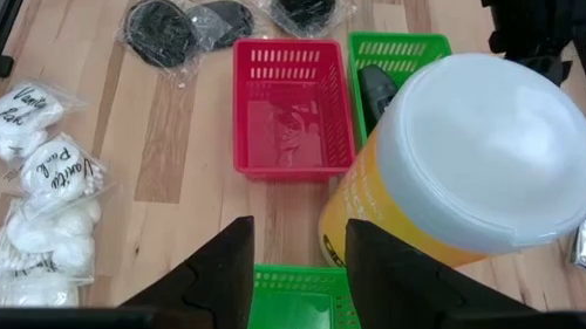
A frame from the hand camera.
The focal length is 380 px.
the green basket near (305, 306) depth (from camera) (millimetres): 353
the spot at (117, 130) z-depth (millimetres): 398
larger camera distance the spot at (260, 110) or the spot at (421, 11): spot at (421, 11)
the spot at (169, 63) depth value (millimetres): 436
depth of the spot at (172, 61) (millimetres): 437
depth of the spot at (295, 117) (millimetres): 434
